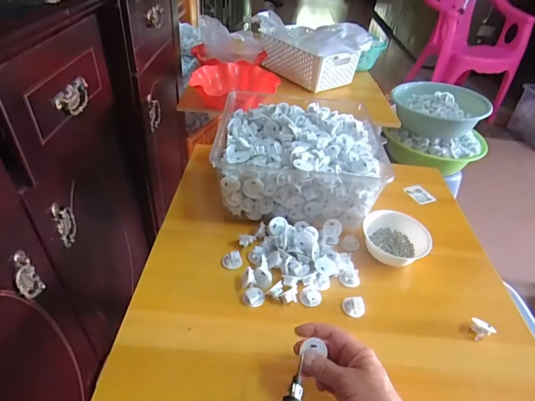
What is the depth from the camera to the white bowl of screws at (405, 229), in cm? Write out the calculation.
Edges: (364, 238), (432, 238)
True size across the view: about 12.3 cm
Apparent size = 432 - 364 = 68 px
Focal length: about 360 px
Distance = focal length * true size / apparent size = 360 * 12.3 / 68 = 65.1 cm
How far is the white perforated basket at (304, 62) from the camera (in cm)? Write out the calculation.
Edges: (264, 60), (354, 76)
True size across the view: about 29.0 cm
Apparent size = sqrt((354 - 264)^2 + (76 - 60)^2) = 91 px
Distance = focal length * true size / apparent size = 360 * 29.0 / 91 = 114.7 cm
